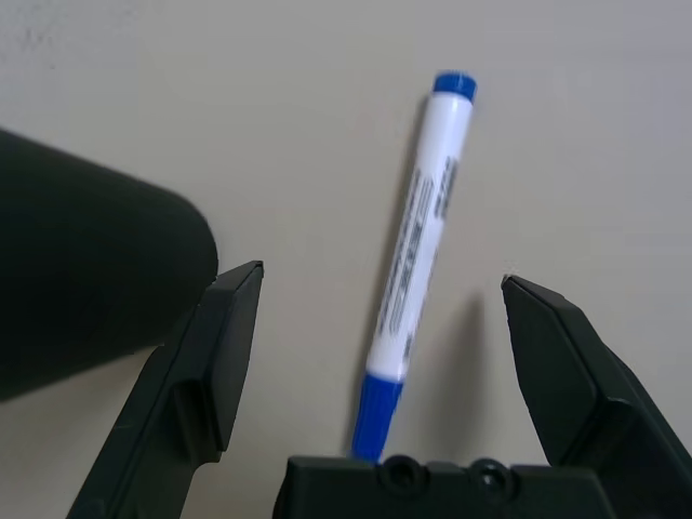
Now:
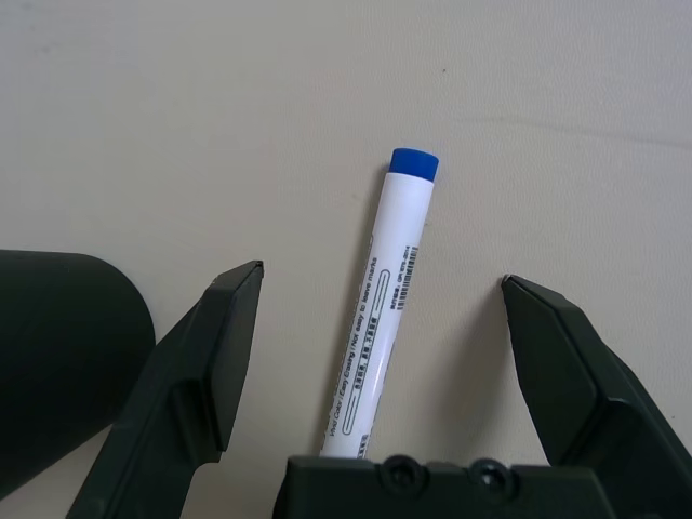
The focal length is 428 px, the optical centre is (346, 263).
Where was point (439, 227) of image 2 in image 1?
[479, 146]
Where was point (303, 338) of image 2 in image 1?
[352, 254]
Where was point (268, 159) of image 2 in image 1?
[321, 93]
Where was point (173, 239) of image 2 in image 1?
[235, 169]
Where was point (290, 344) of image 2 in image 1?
[340, 260]
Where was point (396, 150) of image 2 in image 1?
[439, 73]
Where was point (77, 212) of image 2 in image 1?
[151, 149]
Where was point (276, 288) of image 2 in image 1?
[327, 208]
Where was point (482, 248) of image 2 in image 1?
[520, 163]
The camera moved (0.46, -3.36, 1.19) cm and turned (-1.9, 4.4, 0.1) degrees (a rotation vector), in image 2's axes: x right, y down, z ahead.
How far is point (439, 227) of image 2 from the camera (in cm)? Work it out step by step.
In image 1: (479, 146)
Lens distortion: small
Without the rotation = (479, 146) rotated by (1.9, -4.4, -0.1) degrees = (445, 133)
Disparity in y = 133 - 227 = -94 px
Pixels from centre = 133 - 263 = -130 px
Depth = (focal length * move down - pixels from centre * move ahead) / disparity = (428 * (-3.36) - (-130) * 1.19) / (-94) = (-1438.08 - (-154.7)) / (-94) = -1283.38 / (-94) = 13.7 cm
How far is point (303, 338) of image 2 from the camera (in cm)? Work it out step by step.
In image 1: (352, 254)
Lens distortion: small
Without the rotation = (352, 254) rotated by (1.9, -4.4, -0.1) degrees = (319, 240)
Disparity in y = 240 - 338 = -98 px
Pixels from centre = 240 - 263 = -23 px
Depth = (focal length * move down - pixels from centre * move ahead) / disparity = (428 * (-3.36) - (-23) * 1.19) / (-98) = (-1438.08 - (-27.37)) / (-98) = -1410.71 / (-98) = 14.4 cm
